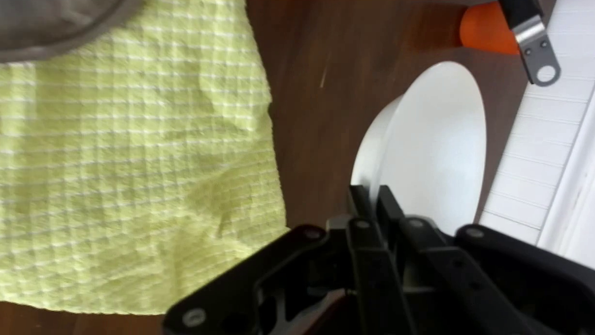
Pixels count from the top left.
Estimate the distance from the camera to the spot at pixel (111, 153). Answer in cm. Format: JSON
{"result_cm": 23.9}
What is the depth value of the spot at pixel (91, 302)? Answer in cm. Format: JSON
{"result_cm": 24.7}
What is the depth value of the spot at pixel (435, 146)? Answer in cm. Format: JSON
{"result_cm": 22.6}
